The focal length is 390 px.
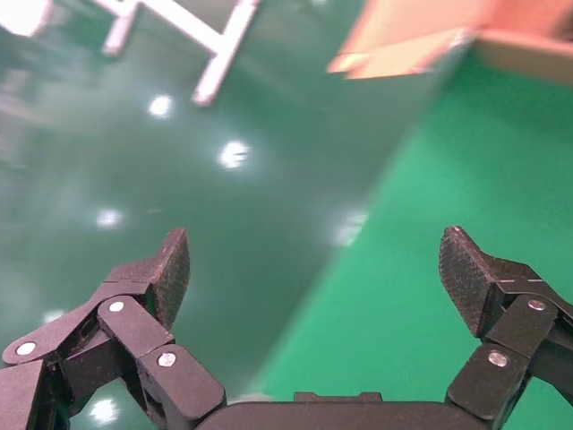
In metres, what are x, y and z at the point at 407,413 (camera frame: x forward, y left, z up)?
(0.070, -0.022, -0.036)

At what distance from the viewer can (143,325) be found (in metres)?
0.097

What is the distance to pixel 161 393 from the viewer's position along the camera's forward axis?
0.080 meters

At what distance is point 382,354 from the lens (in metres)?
0.323

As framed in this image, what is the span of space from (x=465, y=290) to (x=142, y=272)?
0.358 feet

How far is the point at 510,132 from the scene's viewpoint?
300 mm

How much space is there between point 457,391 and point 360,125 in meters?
0.350

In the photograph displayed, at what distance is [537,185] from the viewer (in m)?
0.282

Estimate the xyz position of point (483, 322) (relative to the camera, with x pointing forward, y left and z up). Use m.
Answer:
(0.123, -0.063, -0.034)

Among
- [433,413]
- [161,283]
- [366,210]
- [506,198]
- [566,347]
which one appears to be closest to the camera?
[433,413]

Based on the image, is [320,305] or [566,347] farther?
[320,305]

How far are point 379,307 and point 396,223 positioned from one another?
0.245 feet

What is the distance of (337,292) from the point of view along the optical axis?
1.185 ft

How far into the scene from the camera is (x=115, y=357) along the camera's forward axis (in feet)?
0.336

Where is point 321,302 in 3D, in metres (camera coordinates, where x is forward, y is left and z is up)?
(0.370, -0.034, -0.083)

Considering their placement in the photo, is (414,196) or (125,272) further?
(414,196)

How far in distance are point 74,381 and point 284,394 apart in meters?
0.312

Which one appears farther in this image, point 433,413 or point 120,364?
point 120,364

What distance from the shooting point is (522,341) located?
0.292 feet

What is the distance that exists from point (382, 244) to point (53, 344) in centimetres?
28.8

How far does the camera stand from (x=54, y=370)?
9.0cm

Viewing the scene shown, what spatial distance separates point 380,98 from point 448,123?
0.084m

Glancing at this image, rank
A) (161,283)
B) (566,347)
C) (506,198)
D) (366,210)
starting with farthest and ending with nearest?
(366,210)
(506,198)
(161,283)
(566,347)
